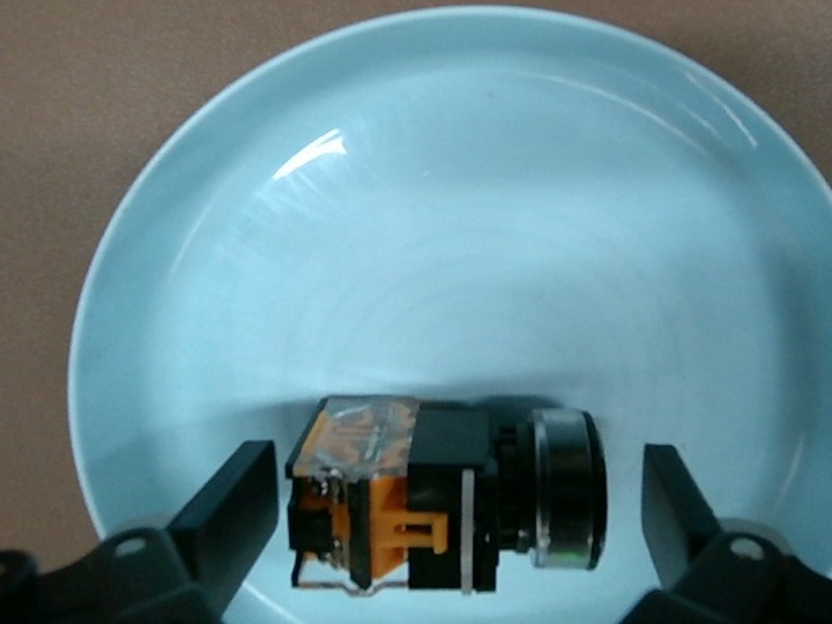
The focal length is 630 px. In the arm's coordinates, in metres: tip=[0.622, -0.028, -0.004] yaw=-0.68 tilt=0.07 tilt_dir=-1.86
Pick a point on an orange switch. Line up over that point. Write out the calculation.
Orange switch: at (446, 498)
Going straight down, the gripper lands at: (459, 479)
Gap right in the picture: about -0.001 m
Gap up in the picture: about 0.014 m, after correcting for the viewing angle (in raw pixels, the point is below the landing spot)
Picture right, in the arm's axes = (cos(yaw), sin(yaw)) = (cos(-0.68), sin(-0.68)) = (0.778, -0.629)
Picture up, in the arm's axes = (-sin(yaw), cos(yaw)) = (0.629, 0.778)
Move = gap right * picture right + gap up * picture up = -0.001 * (0.778, -0.629) + 0.014 * (0.629, 0.778) = (0.008, 0.012) m
New position = tip + move = (0.622, -0.028) + (0.008, 0.012) = (0.630, -0.016) m
Distance to move = sqrt(0.008^2 + 0.012^2) = 0.014 m
Lined up already (within 0.02 m)? 0.014 < 0.02, so yes
